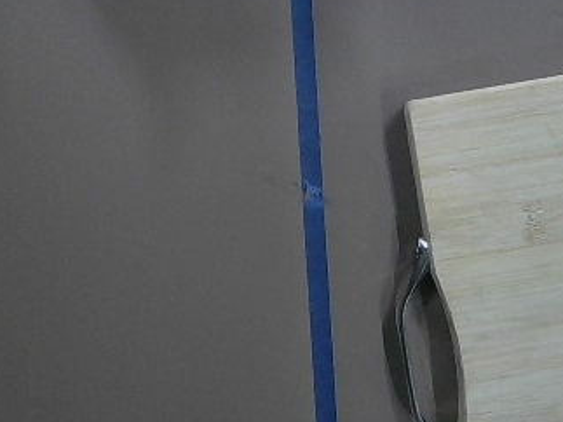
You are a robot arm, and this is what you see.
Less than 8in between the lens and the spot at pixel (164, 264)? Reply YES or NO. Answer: NO
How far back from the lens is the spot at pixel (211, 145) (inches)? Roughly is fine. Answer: I'd say 15in.
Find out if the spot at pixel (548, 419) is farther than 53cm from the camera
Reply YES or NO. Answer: NO
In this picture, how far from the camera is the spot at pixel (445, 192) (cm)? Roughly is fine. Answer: Estimated at 36cm.
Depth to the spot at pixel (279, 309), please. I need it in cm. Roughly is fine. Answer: Somewhere near 38cm.
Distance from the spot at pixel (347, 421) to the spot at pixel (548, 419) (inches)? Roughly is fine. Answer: They're about 4in apart.
